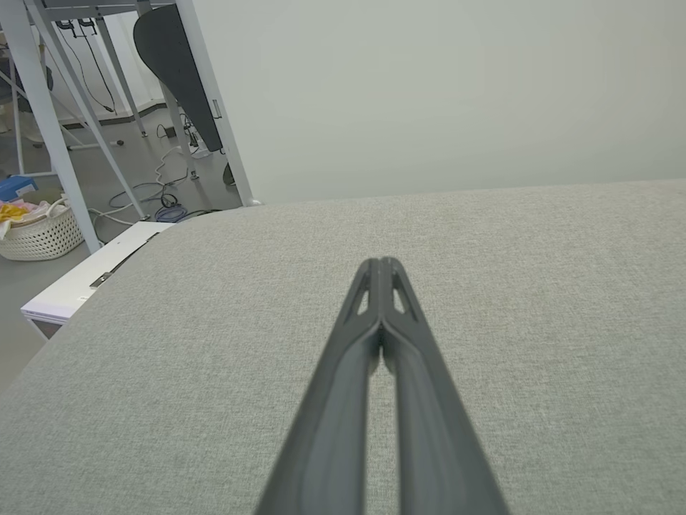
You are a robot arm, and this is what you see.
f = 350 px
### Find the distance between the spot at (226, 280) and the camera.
Its depth is about 36.4 cm.

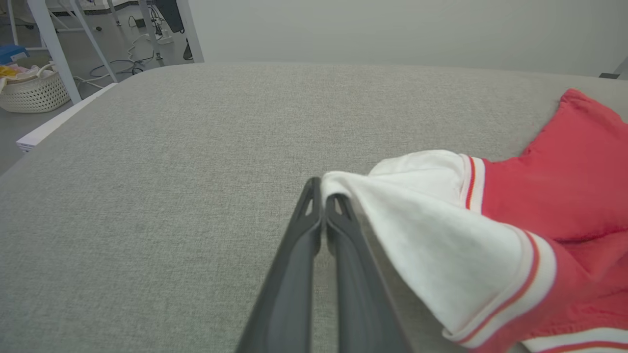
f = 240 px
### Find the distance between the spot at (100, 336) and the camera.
Its depth is about 13.2 cm.

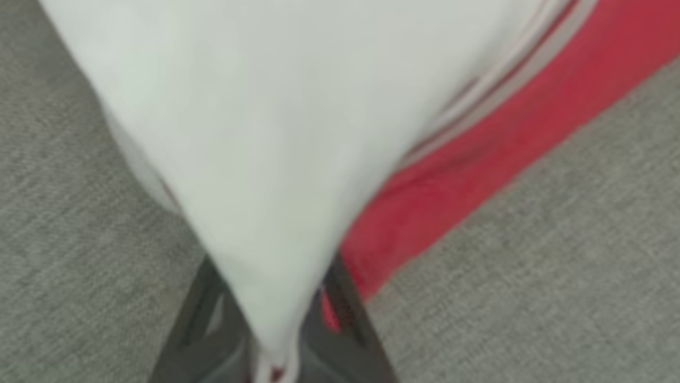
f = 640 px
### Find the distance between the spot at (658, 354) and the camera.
Its depth is about 14.3 cm.

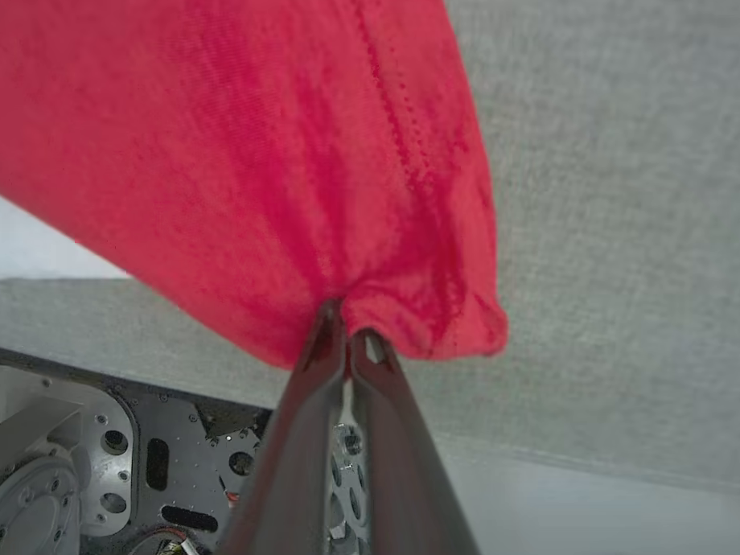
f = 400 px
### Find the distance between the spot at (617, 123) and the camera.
Its depth is about 9.7 cm.

